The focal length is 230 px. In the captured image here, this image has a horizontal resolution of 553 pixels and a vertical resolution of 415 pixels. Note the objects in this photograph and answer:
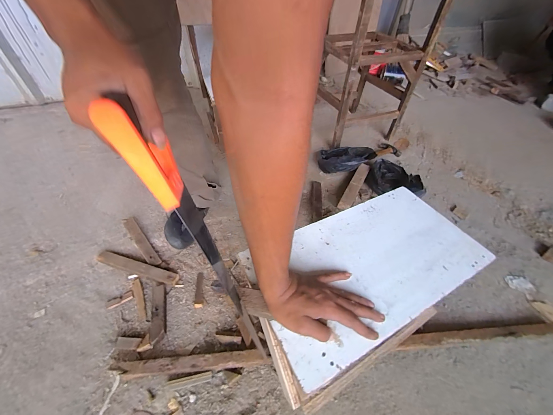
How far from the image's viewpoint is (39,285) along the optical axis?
60.6 cm

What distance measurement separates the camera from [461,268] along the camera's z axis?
410 millimetres

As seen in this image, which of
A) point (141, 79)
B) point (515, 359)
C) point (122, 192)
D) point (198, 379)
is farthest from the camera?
point (122, 192)

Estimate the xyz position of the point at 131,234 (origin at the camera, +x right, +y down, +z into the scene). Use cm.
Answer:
(-42.4, 7.8, 68.5)

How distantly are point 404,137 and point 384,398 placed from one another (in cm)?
105.7

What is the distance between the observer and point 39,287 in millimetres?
603

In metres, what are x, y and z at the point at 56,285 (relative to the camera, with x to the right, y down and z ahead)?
(-0.574, 0.203, 0.611)

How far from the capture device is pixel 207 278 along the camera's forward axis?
2.124ft

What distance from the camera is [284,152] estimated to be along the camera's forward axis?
16.5 cm

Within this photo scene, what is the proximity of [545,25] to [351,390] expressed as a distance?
2.810 meters

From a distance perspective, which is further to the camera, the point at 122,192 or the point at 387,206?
the point at 122,192

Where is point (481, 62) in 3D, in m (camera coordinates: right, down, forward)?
(1.589, -1.125, 1.813)

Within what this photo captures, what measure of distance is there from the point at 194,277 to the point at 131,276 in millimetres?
169

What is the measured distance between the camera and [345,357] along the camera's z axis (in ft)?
1.022

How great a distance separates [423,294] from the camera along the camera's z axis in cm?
37.4

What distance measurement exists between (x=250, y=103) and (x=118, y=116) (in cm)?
11.1

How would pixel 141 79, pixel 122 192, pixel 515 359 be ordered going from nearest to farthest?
pixel 141 79, pixel 515 359, pixel 122 192

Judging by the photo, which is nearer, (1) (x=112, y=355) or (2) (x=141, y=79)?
(2) (x=141, y=79)

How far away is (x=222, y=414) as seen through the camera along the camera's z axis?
464 mm

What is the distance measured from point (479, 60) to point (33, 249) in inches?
111.78

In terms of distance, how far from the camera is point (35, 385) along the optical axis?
47.6cm

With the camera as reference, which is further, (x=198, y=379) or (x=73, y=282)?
(x=73, y=282)

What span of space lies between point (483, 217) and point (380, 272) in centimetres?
72.4
